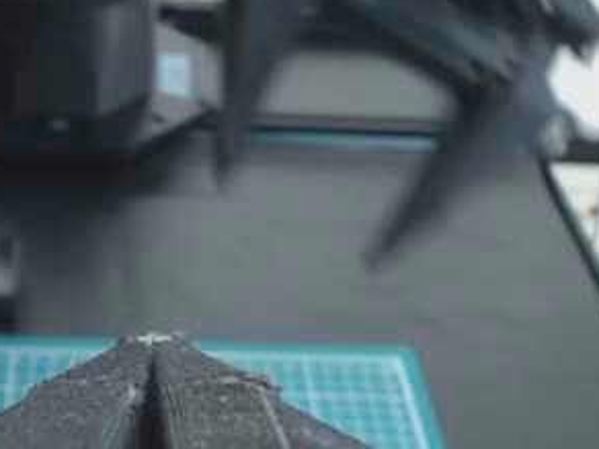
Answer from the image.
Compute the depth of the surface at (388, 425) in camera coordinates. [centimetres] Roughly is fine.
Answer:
~57 centimetres
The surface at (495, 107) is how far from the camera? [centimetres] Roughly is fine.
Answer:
~37 centimetres
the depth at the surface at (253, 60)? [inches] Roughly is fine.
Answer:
~14 inches
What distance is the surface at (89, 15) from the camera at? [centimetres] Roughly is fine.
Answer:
~69 centimetres
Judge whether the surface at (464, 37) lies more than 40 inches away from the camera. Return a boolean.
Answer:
false
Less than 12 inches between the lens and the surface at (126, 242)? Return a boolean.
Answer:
false
